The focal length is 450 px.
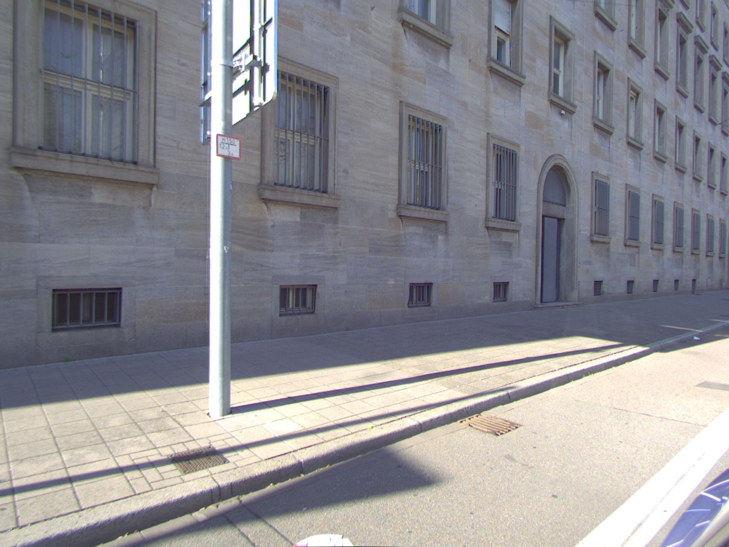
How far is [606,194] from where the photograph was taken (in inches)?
672

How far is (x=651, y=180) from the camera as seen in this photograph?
67.3ft

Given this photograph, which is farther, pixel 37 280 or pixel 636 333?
pixel 636 333

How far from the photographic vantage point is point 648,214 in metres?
20.3

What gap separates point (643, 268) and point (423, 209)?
14.6 meters

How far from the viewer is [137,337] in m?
6.30

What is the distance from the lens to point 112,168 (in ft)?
19.6

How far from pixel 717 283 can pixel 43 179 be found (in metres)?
35.1

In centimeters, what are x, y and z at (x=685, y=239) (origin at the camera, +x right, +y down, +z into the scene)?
(1655, -170, 2380)

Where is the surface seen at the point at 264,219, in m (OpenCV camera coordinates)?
(-1.70, -0.89, 7.64)

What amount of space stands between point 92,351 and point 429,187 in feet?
24.0

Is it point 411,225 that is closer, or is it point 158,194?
point 158,194

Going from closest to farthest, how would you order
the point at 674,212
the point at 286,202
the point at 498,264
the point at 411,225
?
1. the point at 286,202
2. the point at 411,225
3. the point at 498,264
4. the point at 674,212

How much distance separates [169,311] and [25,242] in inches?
77.1

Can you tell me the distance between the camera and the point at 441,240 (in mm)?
10792

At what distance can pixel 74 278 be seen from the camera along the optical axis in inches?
228

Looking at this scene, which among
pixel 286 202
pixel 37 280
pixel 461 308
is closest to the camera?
pixel 37 280

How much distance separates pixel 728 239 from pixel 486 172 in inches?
1075

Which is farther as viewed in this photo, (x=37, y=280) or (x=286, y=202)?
(x=286, y=202)

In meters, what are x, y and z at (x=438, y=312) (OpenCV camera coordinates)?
(1.73, 0.89, 10.69)

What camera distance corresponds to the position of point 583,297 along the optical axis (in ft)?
52.2

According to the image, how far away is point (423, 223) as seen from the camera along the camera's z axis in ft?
34.0

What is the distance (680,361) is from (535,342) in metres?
2.25
